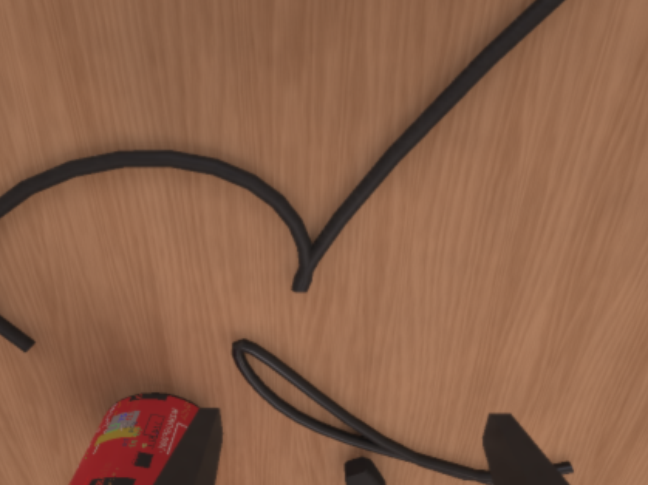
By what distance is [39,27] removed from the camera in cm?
15.6

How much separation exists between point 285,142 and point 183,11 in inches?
2.30

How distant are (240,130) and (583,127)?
5.22 inches

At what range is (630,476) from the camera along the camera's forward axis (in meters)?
0.275

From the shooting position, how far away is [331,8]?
0.156 m

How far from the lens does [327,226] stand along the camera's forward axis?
0.190 m

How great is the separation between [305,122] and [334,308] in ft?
0.293

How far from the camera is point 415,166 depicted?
0.601 feet

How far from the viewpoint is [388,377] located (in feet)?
0.779

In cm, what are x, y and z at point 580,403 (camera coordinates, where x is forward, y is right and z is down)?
(24.7, 13.5, 8.5)

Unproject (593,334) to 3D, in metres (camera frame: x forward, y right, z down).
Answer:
(0.225, 0.129, 0.044)

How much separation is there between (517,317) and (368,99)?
127mm

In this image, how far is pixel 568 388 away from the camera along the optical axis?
242mm

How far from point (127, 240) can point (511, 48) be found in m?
0.170

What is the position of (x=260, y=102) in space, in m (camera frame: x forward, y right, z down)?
(0.170, -0.024, -0.053)

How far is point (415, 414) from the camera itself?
25.0 centimetres

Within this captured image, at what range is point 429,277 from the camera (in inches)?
8.21

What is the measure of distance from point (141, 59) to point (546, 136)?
15.7 centimetres
